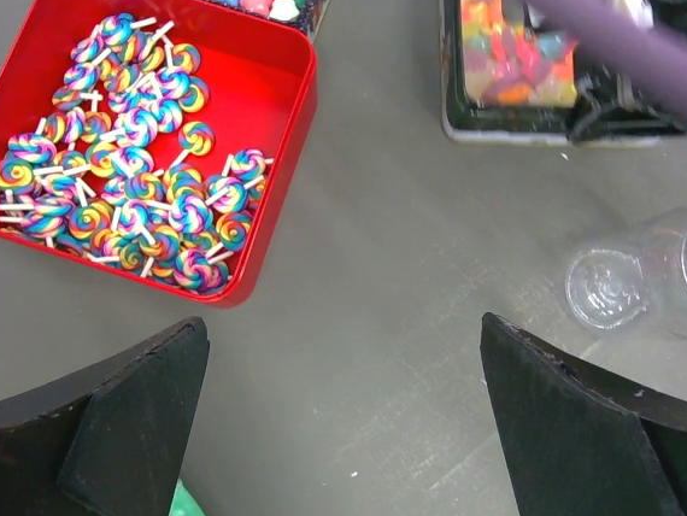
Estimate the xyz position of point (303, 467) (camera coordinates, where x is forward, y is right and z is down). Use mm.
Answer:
(313, -27, 141)

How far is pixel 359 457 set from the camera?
31.5 centimetres

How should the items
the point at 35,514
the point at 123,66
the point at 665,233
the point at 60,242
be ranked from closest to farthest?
the point at 35,514, the point at 665,233, the point at 60,242, the point at 123,66

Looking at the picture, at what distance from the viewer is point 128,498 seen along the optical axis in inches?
3.73

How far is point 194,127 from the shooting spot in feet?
1.120

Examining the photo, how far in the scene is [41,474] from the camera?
0.068 metres

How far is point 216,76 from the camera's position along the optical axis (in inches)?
14.00

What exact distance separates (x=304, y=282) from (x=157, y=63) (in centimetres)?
18.9

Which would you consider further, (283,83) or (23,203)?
(283,83)

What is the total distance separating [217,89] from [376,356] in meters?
0.229

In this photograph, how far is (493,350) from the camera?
13.6 centimetres

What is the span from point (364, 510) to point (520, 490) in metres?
0.226

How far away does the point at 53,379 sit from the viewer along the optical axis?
0.317 meters

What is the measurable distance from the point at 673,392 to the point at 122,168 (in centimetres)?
41.7

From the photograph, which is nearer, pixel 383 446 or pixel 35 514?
pixel 35 514

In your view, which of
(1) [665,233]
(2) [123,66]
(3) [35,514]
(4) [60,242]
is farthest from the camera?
(2) [123,66]

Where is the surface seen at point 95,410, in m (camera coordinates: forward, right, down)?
(0.083, -0.044, 0.027)

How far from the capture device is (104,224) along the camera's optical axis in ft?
1.027

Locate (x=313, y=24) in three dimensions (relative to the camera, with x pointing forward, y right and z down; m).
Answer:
(0.348, -0.022, -0.171)

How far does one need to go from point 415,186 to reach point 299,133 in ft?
0.305

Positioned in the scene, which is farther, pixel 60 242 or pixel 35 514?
pixel 60 242

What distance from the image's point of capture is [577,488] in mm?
87

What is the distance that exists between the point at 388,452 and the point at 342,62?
0.289 metres
